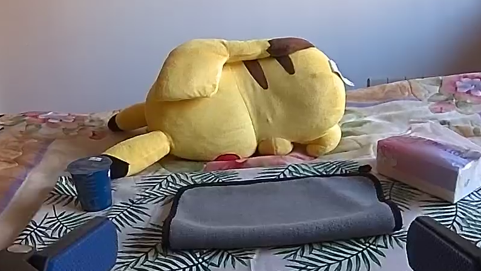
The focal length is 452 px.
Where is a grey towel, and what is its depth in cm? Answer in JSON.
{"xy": [283, 212], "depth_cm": 58.3}
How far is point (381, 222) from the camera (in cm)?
52.0
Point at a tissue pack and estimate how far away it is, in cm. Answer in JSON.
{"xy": [430, 166], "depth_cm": 60.7}
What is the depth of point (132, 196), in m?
0.657
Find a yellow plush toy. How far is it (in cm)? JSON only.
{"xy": [243, 106], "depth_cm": 82.5}
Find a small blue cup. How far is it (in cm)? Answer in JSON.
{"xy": [90, 181], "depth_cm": 59.8}
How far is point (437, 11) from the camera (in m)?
1.818
